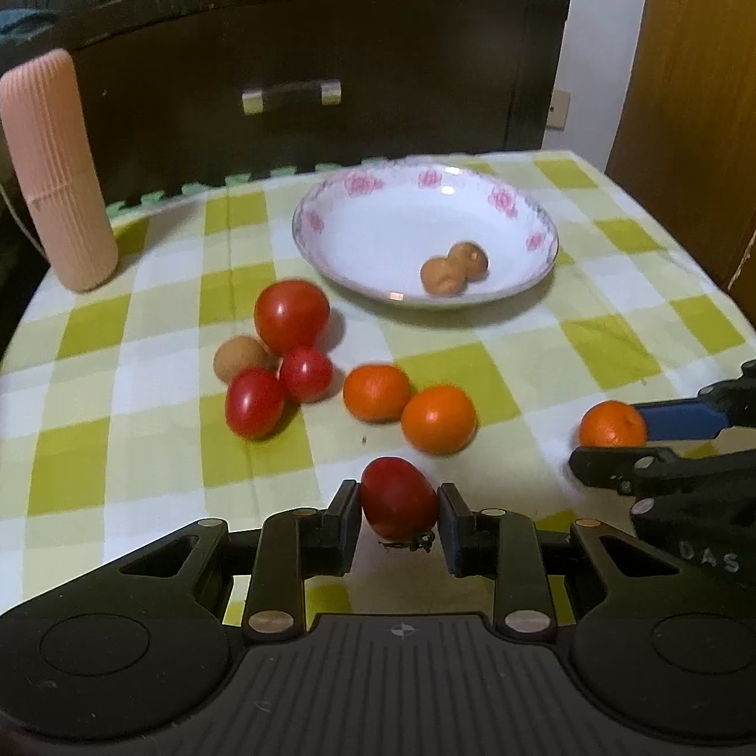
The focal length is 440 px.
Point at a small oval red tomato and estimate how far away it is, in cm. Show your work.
Location: (256, 395)
Edge pixels: (246, 437), (262, 369)
Apparent size = √((262 - 246)² + (437 - 369)²) = 70 px
True size ≈ 3.4 cm
Depth = focal length · true size / apparent size = 440 · 3.4 / 70 = 21.4 cm
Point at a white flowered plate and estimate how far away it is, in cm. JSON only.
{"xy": [368, 227], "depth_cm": 31.3}
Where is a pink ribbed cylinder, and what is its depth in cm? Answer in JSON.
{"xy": [75, 182], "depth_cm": 20.7}
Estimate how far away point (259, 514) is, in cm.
18.6
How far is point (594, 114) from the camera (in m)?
0.77
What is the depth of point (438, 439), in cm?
19.8
